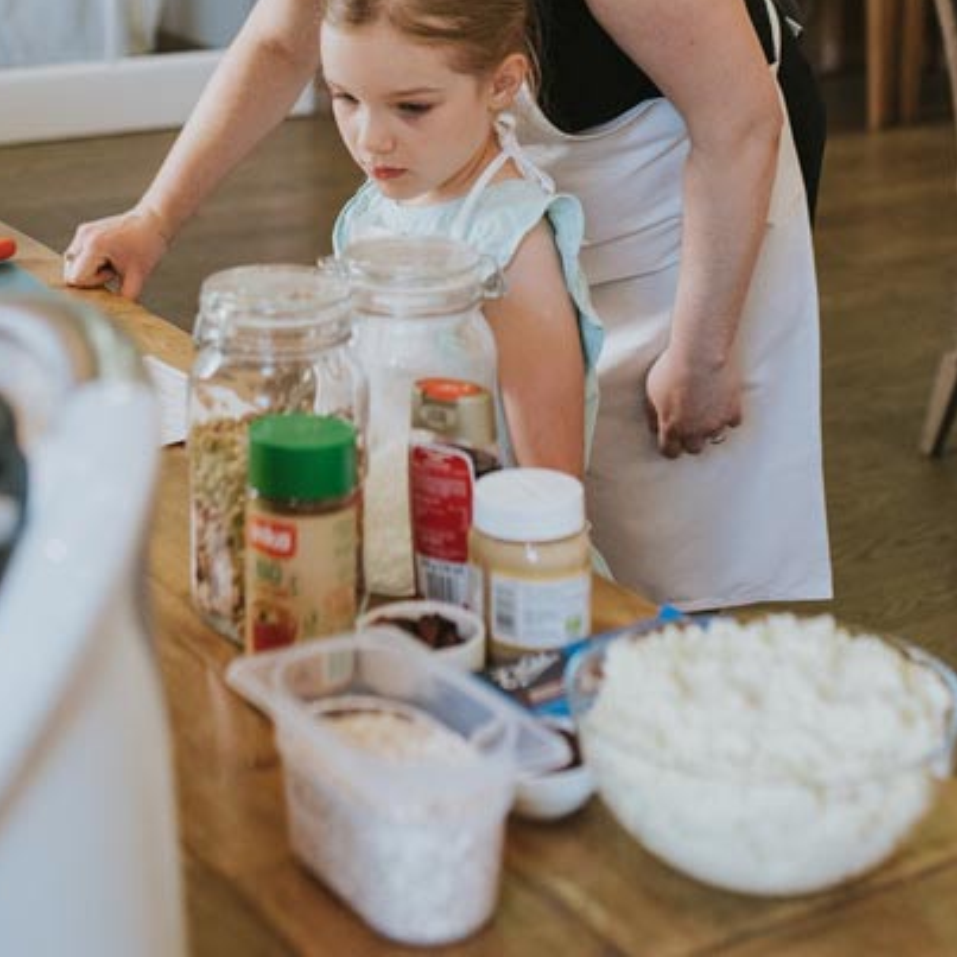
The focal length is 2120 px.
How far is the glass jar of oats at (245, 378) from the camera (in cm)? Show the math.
Edge pixels: (242, 265), (240, 643)
Real span ~ 23.4 cm
Span in pixels = sqrt((242 - 240)**2 + (643 - 265)**2) = 378 px
Depth = focal length * real span / span in pixels = 2120 * 23.4 / 378 = 131.2 cm
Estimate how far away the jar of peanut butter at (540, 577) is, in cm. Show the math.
Edge pixels: (516, 467), (545, 653)
Real span ~ 10.8 cm
Span in pixels = sqrt((545 - 516)**2 + (653 - 467)**2) = 188 px
Depth = focal length * real span / span in pixels = 2120 * 10.8 / 188 = 121.8 cm
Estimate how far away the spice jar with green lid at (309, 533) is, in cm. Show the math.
Edge pixels: (298, 412), (298, 643)
Real span ~ 13.1 cm
Span in pixels = 643 - 412 = 231 px
Depth = focal length * real span / span in pixels = 2120 * 13.1 / 231 = 120.2 cm
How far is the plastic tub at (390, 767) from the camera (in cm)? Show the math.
Edge pixels: (388, 628), (390, 940)
Real span ~ 15.0 cm
Span in pixels = sqrt((390 - 388)**2 + (940 - 628)**2) = 312 px
Depth = focal length * real span / span in pixels = 2120 * 15.0 / 312 = 101.9 cm
